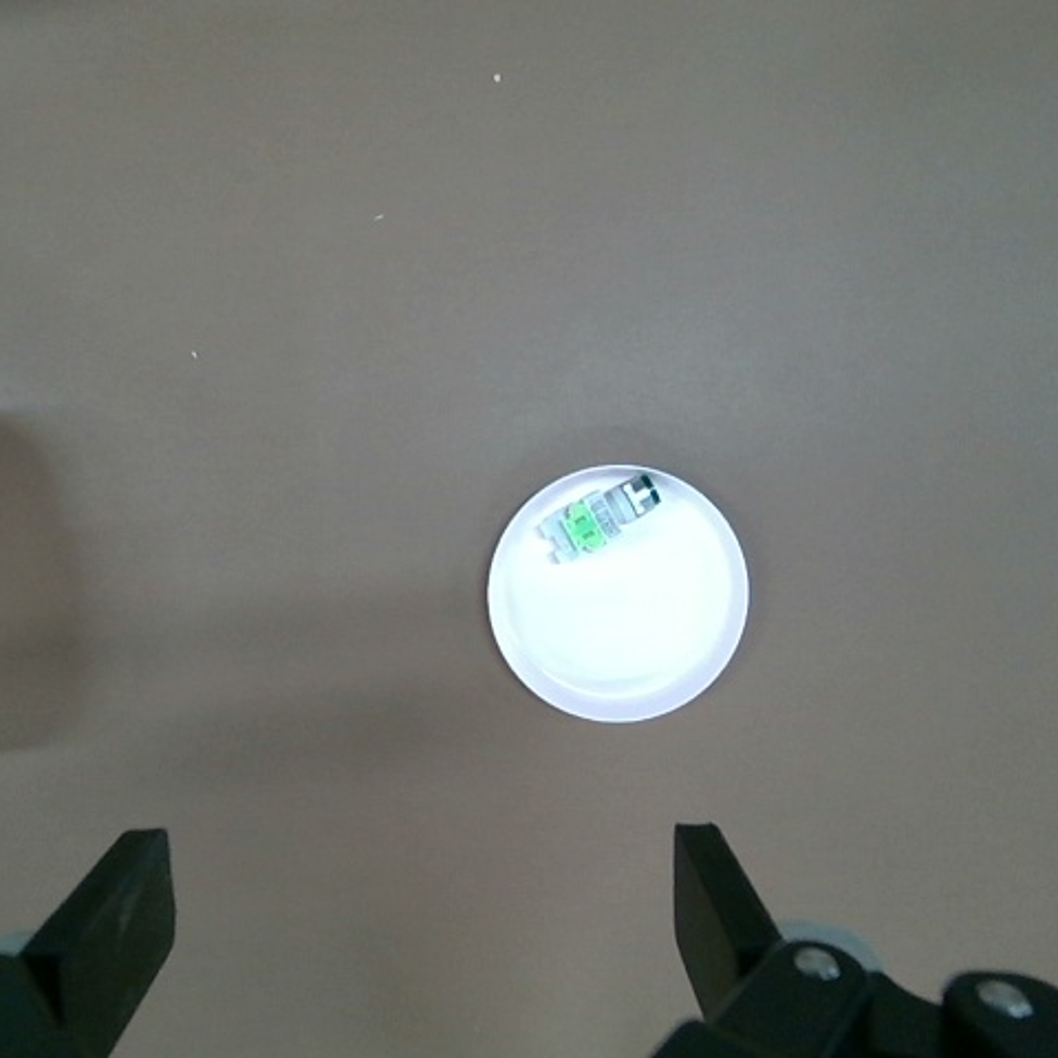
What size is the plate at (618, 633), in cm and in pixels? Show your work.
True size ~ 18.4 cm
Opposite edges: (488, 594), (748, 594)
Apparent size = 748 - 488 = 260 px
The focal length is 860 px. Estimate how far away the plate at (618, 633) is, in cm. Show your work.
Depth = focal length * true size / apparent size = 860 * 18.4 / 260 = 60.9 cm
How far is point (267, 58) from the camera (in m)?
0.603
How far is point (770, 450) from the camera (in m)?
0.609
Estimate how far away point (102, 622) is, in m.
0.638
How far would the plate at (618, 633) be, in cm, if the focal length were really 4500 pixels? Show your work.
Depth = focal length * true size / apparent size = 4500 * 18.4 / 260 = 318.5 cm
